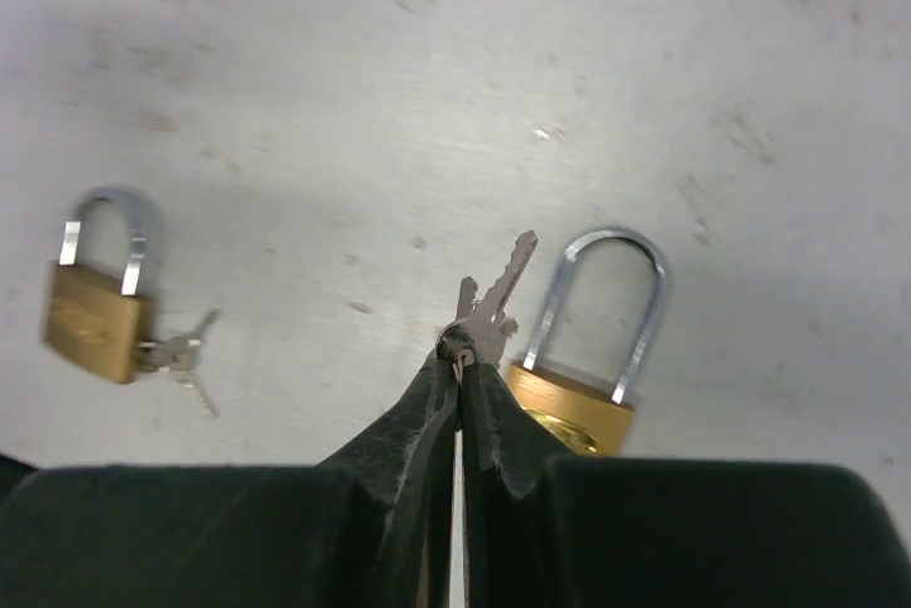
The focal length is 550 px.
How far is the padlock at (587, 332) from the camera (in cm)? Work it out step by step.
Real size ≈ 4.7 cm
Endpoints: (541, 311), (641, 358)
Apparent size = √((641 − 541)² + (358 − 311)²) = 110 px
Distance from the camera = focal length × real size / apparent size = 550 × 4.7 / 110 = 23.5 cm
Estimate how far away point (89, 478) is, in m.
0.034
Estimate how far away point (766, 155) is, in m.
0.214
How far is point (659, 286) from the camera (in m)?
0.230
